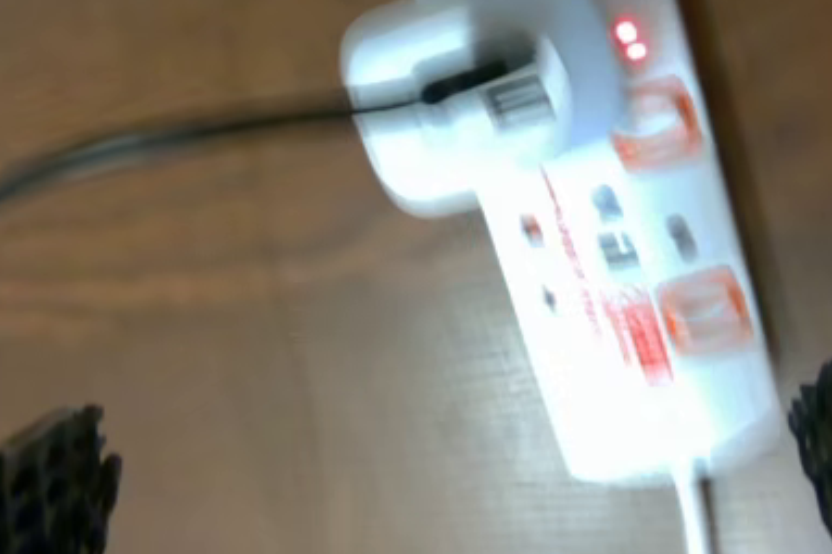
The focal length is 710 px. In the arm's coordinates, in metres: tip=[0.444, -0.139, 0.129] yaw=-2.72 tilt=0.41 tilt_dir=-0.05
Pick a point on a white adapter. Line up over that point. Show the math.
White adapter: pixel (444, 101)
Where the gripper would land: (572, 218)
Error right in the picture ≈ -0.026 m
Error up in the picture ≈ 0.036 m
Picture right, in the arm's axes = (cos(yaw), sin(yaw)) = (cos(-2.72), sin(-2.72)) = (-0.912, -0.409)
Picture up, in the arm's axes = (-sin(yaw), cos(yaw)) = (0.409, -0.912)
Move = error right × picture right + error up × picture up = -0.026 × (-0.912, -0.409) + 0.036 × (0.409, -0.912) = (0.038, -0.022) m
New position = tip + move = (0.444, -0.139) + (0.038, -0.022) = (0.482, -0.161) m
Length of the move = √(0.038² + (-0.022)²) = 0.044 m
Lined up to begin with (within 0.02 m)? 0.044 ≥ 0.02, so no
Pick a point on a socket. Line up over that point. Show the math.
Socket: pixel (607, 209)
Where the gripper would land: (572, 218)
Error right in the picture ≈ 0.008 m
Error up in the picture ≈ 0.004 m
Picture right, in the arm's axes = (cos(yaw), sin(yaw)) = (cos(-2.72), sin(-2.72)) = (-0.912, -0.409)
Picture up, in the arm's axes = (-sin(yaw), cos(yaw)) = (0.409, -0.912)
Move = error right × picture right + error up × picture up = 0.008 × (-0.912, -0.409) + 0.004 × (0.409, -0.912) = (-0.006, -0.007) m
New position = tip + move = (0.444, -0.139) + (-0.006, -0.007) = (0.438, -0.146) m
Length of the move = √((-0.006)² + (-0.007)²) = 0.009 m
Lined up to begin with (within 0.02 m)? 0.009 < 0.02, so yes
